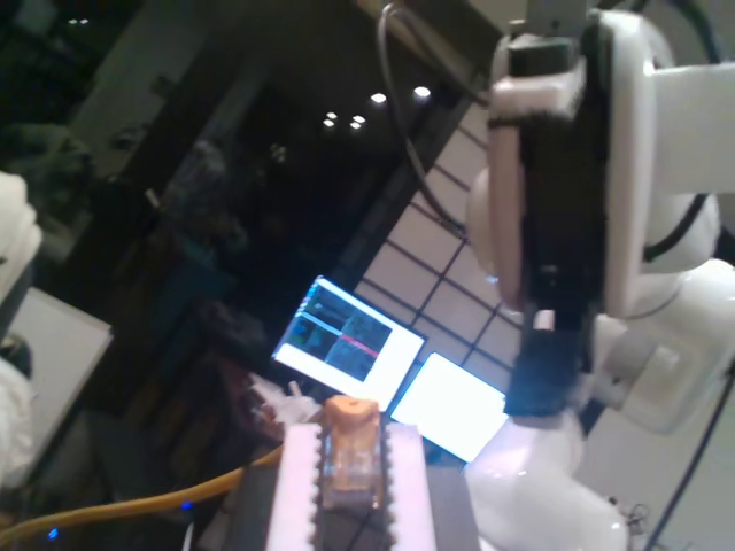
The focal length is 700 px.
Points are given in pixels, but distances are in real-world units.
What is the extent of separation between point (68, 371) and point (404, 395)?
1160 millimetres

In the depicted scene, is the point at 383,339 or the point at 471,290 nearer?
the point at 383,339

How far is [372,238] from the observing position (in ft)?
9.294

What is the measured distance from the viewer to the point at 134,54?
2596 mm

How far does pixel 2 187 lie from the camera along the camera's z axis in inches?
38.89

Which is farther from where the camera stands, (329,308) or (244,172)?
(244,172)

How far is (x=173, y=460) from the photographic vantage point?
2.179m

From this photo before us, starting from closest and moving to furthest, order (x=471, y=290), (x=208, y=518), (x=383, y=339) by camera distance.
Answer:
(x=208, y=518) → (x=383, y=339) → (x=471, y=290)

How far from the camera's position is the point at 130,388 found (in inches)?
100.59

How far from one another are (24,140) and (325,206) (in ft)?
3.614

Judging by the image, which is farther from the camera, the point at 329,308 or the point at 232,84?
the point at 232,84

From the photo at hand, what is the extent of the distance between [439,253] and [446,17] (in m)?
0.896

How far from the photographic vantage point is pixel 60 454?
78.41 inches

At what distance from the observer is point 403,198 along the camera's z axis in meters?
2.868

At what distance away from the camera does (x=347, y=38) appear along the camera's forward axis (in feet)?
9.120

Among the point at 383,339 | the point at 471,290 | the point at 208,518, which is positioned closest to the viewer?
the point at 208,518

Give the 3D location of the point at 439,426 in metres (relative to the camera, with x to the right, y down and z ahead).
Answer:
(0.265, 0.547, 2.637)

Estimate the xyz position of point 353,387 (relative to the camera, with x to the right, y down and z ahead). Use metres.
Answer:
(-0.056, 0.379, 2.487)

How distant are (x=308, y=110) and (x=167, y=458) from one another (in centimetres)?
142.5

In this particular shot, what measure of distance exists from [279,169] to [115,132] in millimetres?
609

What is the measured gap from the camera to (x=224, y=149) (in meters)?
2.690

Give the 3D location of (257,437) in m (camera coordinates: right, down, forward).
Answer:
(-0.296, 0.419, 1.872)

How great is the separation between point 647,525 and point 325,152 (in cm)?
194.1
